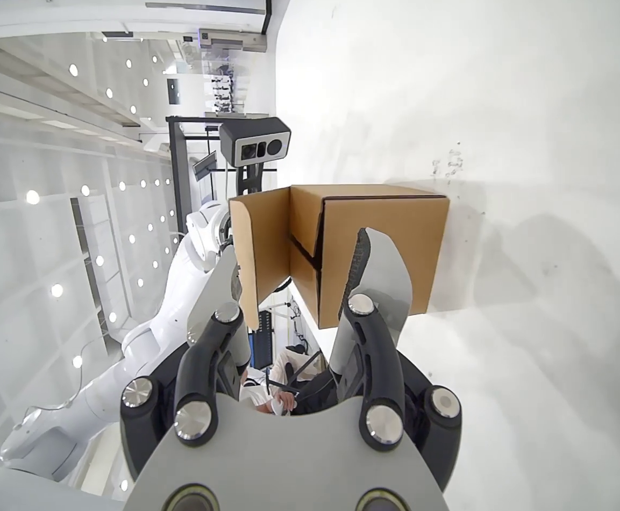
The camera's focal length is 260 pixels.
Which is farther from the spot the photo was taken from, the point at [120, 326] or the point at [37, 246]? I think the point at [120, 326].
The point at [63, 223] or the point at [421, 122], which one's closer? The point at [421, 122] is nearer the lens.
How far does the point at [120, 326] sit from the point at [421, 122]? Estimated: 6.07 m.
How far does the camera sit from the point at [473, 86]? 0.13 m.
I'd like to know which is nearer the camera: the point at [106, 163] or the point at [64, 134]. the point at [64, 134]
